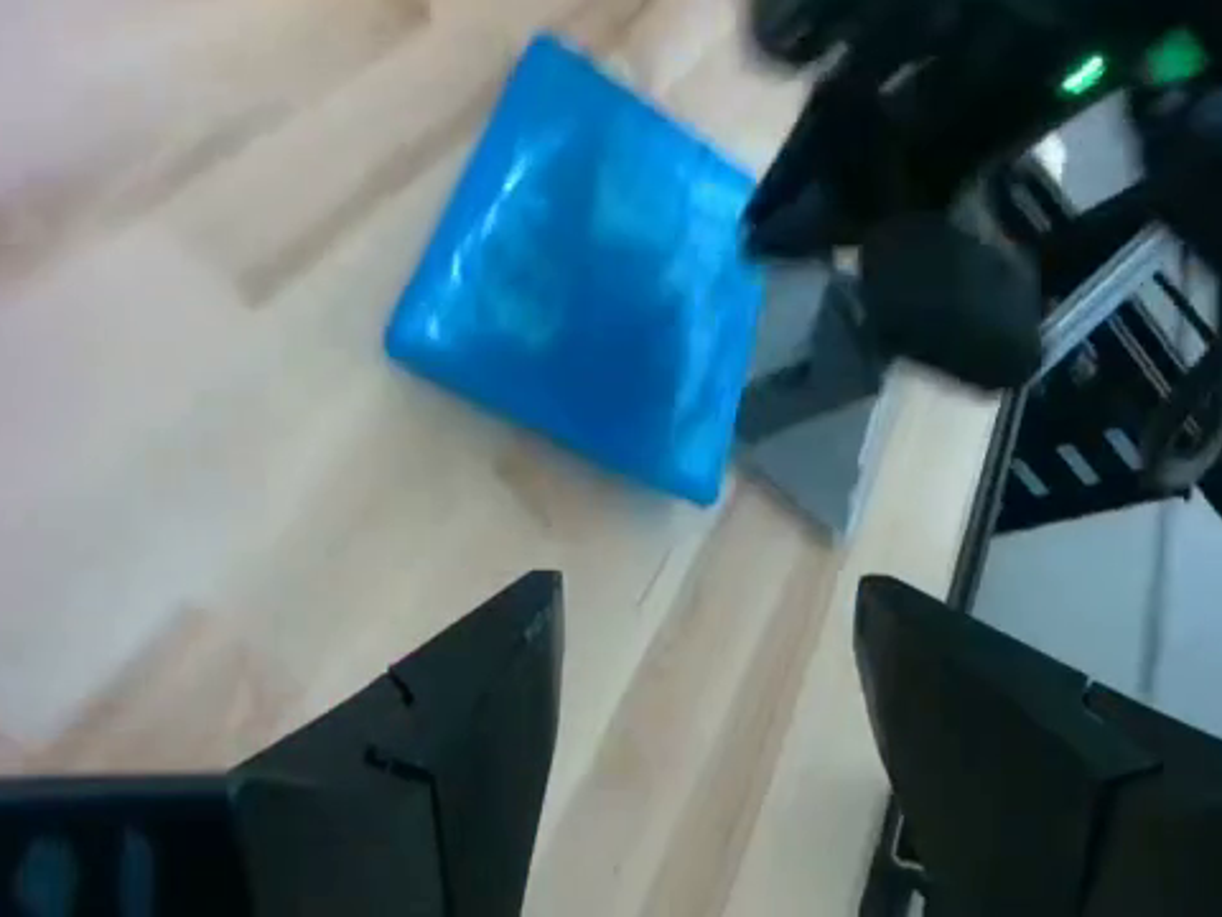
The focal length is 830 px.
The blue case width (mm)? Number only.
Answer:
141
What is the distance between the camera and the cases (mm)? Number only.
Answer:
322
